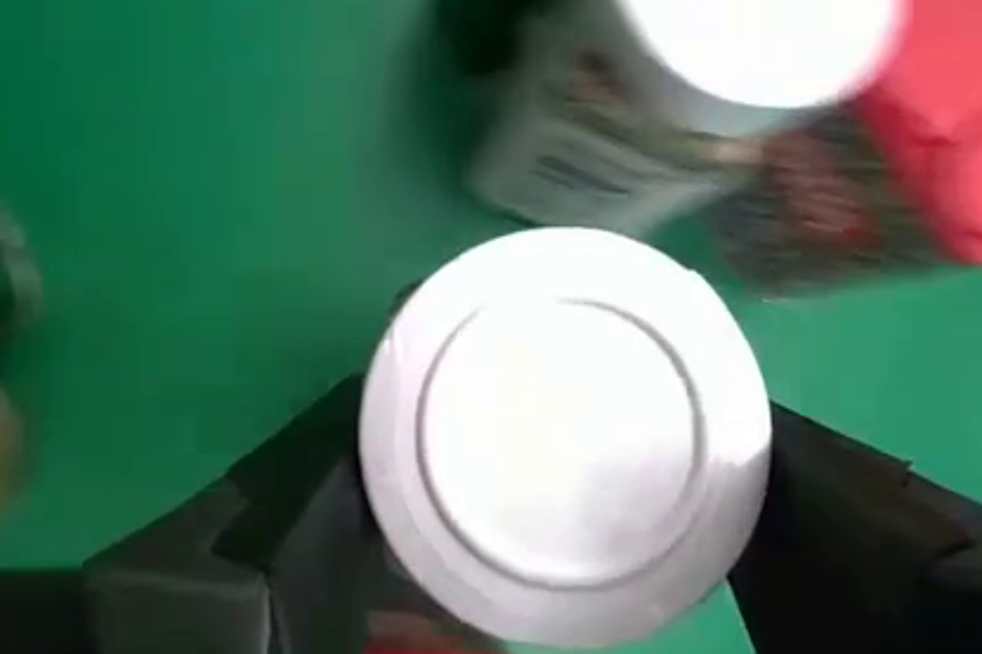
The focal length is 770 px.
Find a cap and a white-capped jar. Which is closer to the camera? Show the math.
Cap: pixel (567, 407), depth ≈ 8.2 cm
White-capped jar: pixel (721, 24), depth ≈ 11.3 cm
Compare the depths: 8.2 < 11.3
Closer to the camera: cap
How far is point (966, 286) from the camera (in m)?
0.237
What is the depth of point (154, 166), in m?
0.199
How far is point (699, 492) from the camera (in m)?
0.080
